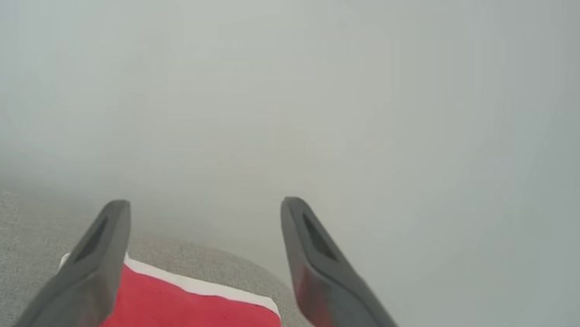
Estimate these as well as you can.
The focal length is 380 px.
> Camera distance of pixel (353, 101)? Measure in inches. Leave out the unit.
14.9
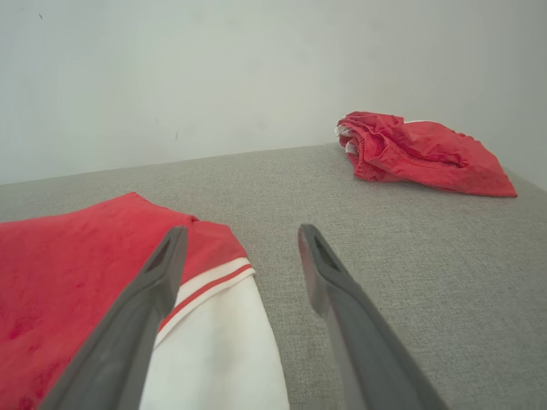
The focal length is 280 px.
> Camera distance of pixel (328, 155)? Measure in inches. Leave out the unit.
16.2
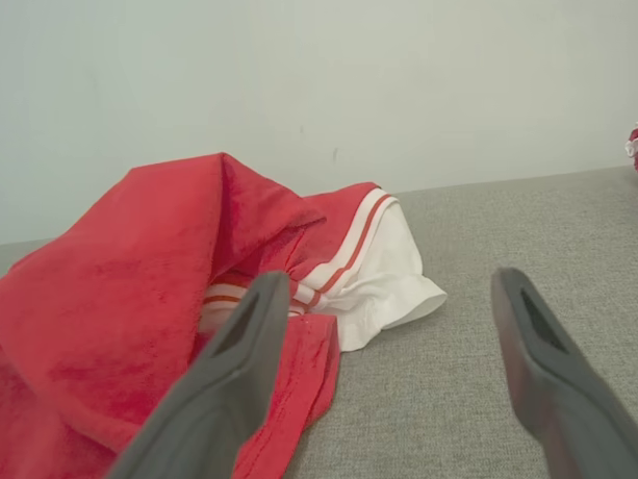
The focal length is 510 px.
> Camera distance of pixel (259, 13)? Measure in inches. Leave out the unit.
23.5
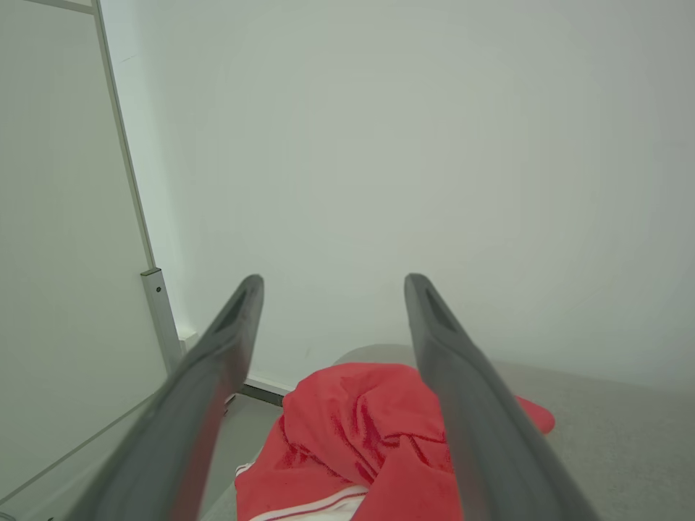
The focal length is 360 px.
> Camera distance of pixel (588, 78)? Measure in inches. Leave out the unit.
18.7
